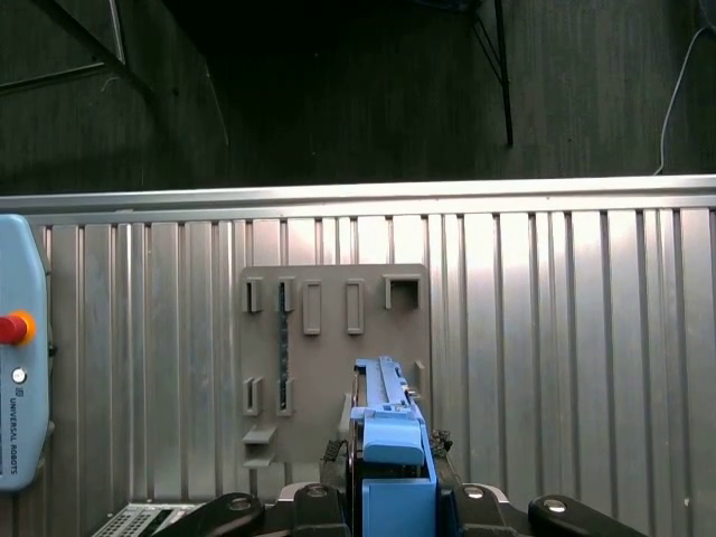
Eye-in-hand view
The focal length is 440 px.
depth of the spot at (471, 216): 494 mm
the spot at (208, 177)-the spot at (377, 226) closer to camera: the spot at (377, 226)
range to the spot at (205, 331): 500 mm
spatial distance the spot at (471, 216) to the spot at (208, 177): 1042 mm
line length the spot at (377, 226) to the spot at (74, 150): 1277 mm
sensor-to-spot at (205, 308) distance: 501 mm
